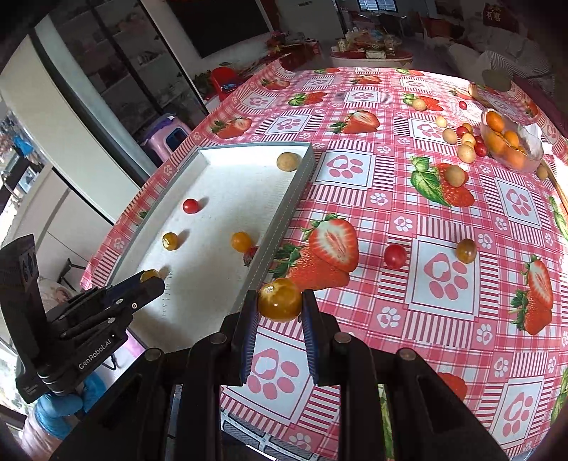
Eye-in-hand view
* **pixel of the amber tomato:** (279, 300)
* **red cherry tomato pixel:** (395, 256)
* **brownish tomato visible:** true
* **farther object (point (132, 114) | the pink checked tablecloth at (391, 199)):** point (132, 114)
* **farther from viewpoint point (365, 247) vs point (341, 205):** point (341, 205)
